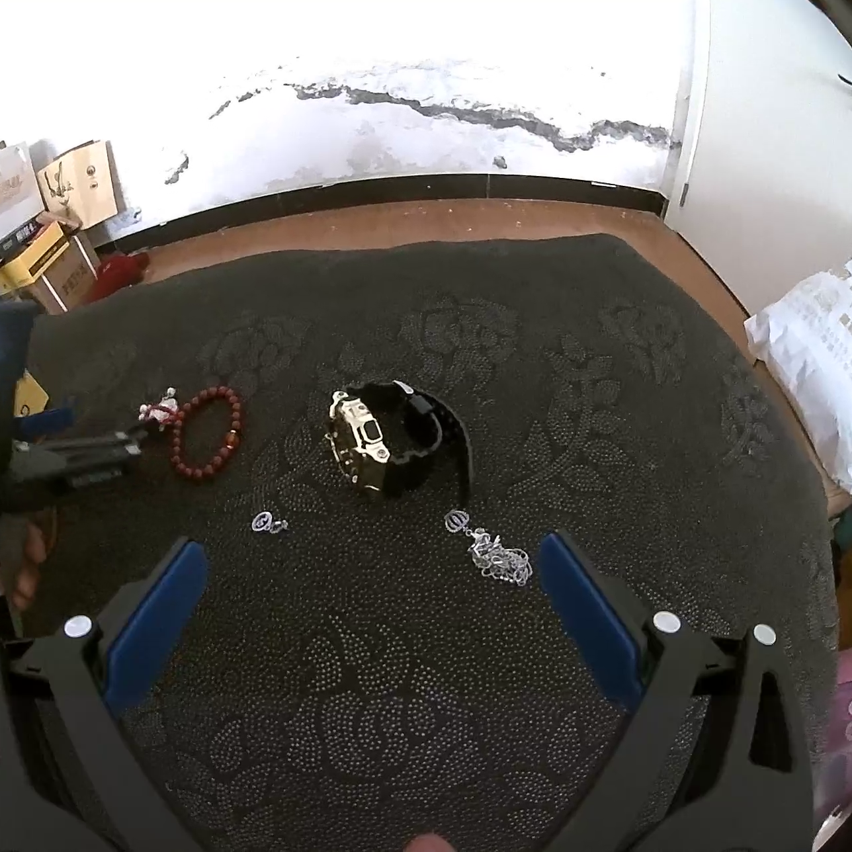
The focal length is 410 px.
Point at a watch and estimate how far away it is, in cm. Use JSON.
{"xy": [384, 471], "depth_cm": 19.2}
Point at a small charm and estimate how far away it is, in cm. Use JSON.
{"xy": [263, 522], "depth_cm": 21.5}
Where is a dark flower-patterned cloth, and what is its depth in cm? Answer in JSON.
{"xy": [355, 692], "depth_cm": 16.0}
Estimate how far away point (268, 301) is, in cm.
33.5
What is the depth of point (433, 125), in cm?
110.9
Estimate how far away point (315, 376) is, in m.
0.277
